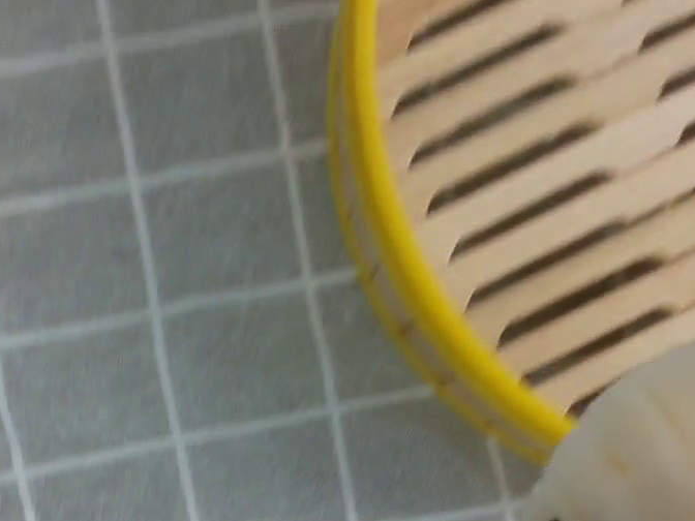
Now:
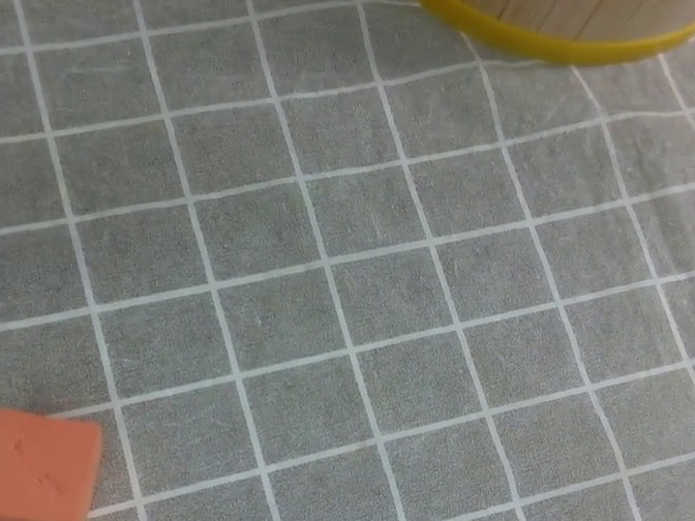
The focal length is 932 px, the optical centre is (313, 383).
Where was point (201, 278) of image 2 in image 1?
out of view
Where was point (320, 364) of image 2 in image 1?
out of view
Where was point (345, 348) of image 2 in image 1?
out of view
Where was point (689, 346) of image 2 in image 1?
out of view
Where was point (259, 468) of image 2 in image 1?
out of view
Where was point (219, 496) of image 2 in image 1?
out of view
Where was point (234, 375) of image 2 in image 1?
out of view
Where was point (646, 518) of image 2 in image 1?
out of view
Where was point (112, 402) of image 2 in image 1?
out of view
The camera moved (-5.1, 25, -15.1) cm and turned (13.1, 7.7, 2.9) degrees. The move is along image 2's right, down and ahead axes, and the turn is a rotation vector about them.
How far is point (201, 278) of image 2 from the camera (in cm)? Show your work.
Match in image 1: out of view, so can't triangulate
Estimated depth ≈ 38.3 cm
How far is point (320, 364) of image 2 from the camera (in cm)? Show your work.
Match in image 1: out of view, so can't triangulate
Estimated depth ≈ 38.2 cm
